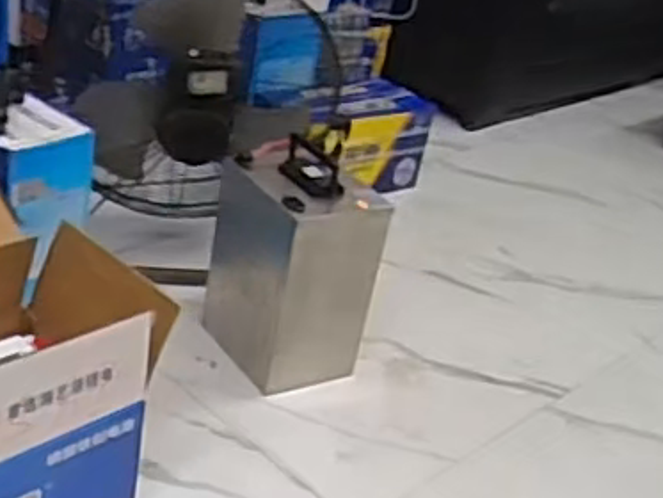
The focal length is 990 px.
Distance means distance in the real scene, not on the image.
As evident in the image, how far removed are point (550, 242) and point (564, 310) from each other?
22.3cm

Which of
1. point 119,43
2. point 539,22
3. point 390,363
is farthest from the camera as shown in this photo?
point 539,22

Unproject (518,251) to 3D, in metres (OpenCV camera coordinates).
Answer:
(0.402, 0.009, 2.201)

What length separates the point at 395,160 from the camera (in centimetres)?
220.7

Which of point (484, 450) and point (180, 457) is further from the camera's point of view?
point (484, 450)

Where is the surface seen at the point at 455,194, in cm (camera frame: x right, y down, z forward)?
(28.2, -12.0, 232.5)

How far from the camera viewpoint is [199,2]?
1.67 m

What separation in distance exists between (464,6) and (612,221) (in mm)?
667

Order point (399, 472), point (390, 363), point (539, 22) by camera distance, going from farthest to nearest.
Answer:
point (539, 22) → point (390, 363) → point (399, 472)

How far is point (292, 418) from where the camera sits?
155.3cm

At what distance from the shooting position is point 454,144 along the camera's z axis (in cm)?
250.1

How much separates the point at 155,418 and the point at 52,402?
339mm

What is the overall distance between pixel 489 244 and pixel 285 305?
0.84 m

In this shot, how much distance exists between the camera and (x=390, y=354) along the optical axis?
5.565 feet

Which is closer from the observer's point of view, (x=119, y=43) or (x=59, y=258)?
(x=59, y=258)

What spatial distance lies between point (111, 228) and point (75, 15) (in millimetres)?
593

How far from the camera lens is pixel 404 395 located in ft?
5.38

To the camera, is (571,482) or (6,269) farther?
(571,482)

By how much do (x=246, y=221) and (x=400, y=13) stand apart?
4.187ft

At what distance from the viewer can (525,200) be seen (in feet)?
7.66

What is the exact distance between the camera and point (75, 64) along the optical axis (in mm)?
2144

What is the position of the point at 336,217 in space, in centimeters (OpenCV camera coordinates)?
(0.7, -4.4, 149.2)

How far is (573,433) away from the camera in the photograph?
1637 mm
